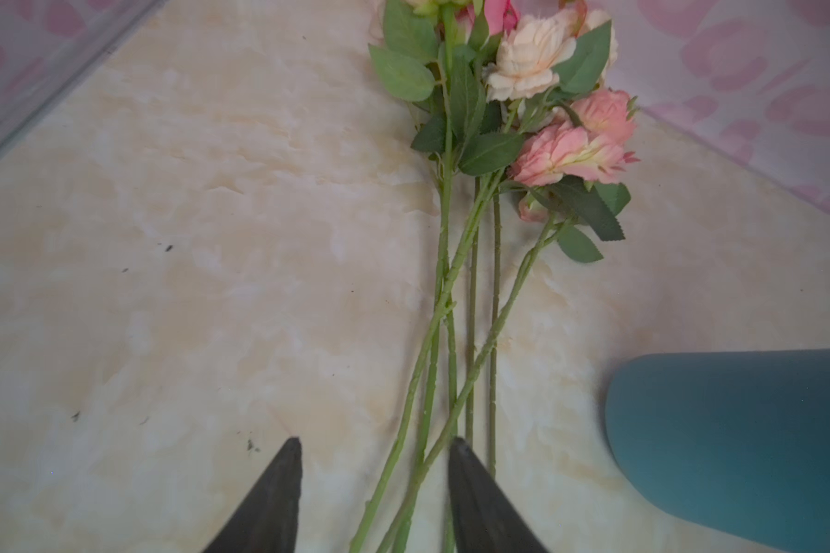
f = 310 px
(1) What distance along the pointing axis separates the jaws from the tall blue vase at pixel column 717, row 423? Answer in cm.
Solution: Approx. 4.8 centimeters.
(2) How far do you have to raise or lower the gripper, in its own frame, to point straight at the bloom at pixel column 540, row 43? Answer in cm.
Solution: Up: 12.9 centimeters.
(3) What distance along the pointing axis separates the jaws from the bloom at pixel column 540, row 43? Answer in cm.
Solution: Approx. 21.0 centimeters.
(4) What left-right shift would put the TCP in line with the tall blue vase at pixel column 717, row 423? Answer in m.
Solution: Right: 0.178 meters.
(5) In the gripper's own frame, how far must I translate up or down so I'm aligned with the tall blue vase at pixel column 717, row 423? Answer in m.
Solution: Down: 0.046 meters.
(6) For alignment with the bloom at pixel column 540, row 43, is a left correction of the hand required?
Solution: No.
